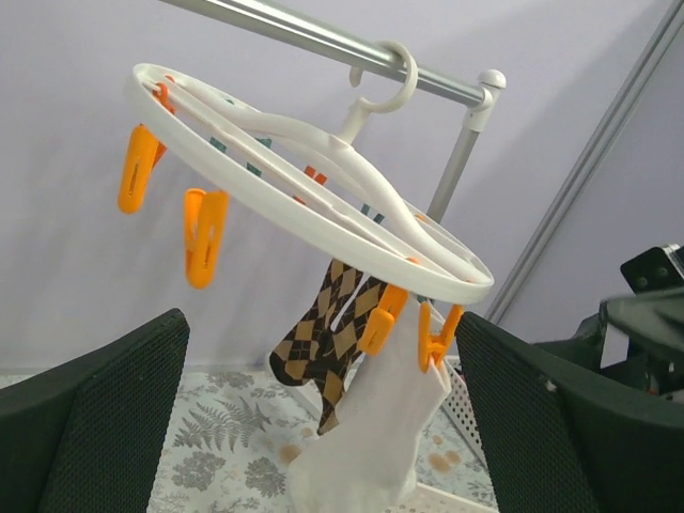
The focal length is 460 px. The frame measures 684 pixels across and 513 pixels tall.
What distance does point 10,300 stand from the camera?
585mm

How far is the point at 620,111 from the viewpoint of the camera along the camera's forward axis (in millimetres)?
904

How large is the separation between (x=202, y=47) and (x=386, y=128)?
29.5 cm

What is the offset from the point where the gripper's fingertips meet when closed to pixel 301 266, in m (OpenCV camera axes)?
(-0.062, -0.003, 0.624)

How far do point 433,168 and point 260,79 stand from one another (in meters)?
0.34

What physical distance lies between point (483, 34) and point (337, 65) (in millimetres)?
250

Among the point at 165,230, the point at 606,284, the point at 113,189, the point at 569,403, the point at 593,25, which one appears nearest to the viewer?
the point at 569,403

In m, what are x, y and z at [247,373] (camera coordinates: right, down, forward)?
(-0.166, 0.205, 0.797)

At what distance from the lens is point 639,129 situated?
888 mm

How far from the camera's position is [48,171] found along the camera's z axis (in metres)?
0.53

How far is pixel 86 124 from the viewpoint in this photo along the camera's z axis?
1.714 feet

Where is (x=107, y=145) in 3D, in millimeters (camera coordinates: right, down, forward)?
(-284, -133, 546)

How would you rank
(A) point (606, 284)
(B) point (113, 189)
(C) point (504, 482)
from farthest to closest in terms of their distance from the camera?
(A) point (606, 284)
(B) point (113, 189)
(C) point (504, 482)

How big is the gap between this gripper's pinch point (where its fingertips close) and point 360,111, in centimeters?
28.3

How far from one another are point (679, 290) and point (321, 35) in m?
0.28

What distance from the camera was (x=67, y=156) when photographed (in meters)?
0.53

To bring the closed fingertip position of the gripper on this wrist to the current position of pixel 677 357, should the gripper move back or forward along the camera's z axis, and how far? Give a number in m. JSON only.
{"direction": "forward", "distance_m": 0.106}

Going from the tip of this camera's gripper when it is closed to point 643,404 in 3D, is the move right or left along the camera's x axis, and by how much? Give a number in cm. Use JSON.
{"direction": "right", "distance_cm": 5.8}

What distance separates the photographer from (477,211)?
2.961ft

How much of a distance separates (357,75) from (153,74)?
165mm

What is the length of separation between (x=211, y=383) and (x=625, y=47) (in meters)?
0.96

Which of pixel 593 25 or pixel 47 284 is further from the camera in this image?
pixel 593 25

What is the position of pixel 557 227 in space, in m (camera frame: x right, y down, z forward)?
(0.463, -0.063, 0.997)

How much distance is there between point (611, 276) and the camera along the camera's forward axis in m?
0.90

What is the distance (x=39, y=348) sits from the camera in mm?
636

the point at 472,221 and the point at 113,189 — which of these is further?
the point at 472,221

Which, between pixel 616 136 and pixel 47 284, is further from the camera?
pixel 616 136
